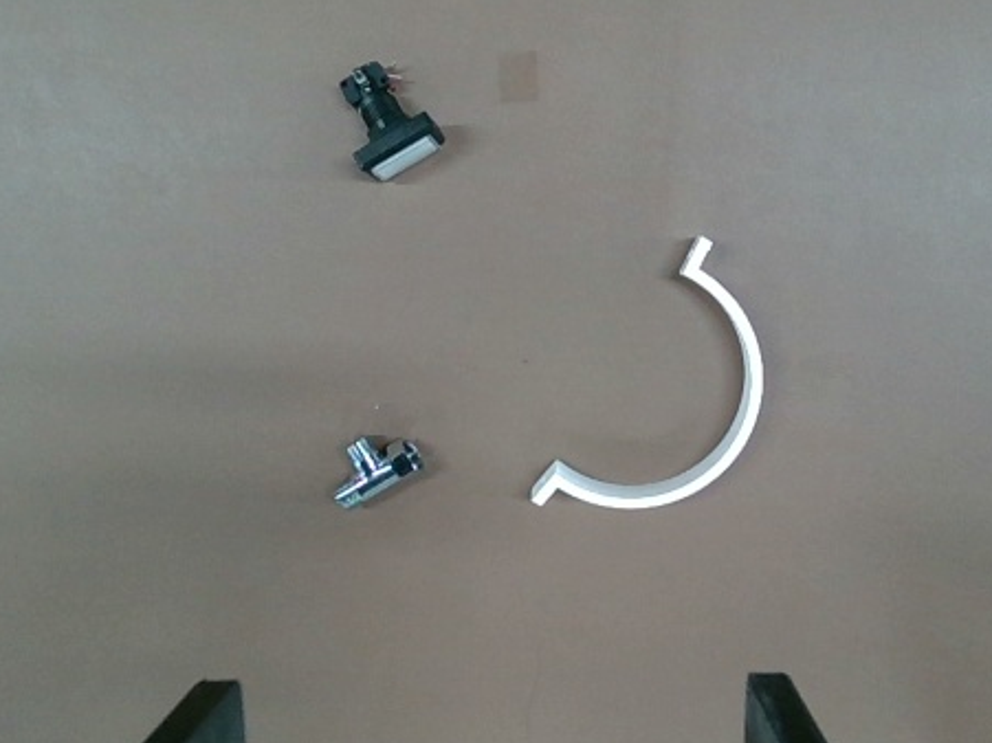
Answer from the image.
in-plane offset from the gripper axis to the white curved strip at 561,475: 1.6 cm right, 3.4 cm down
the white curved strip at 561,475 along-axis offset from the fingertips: 37.3 cm
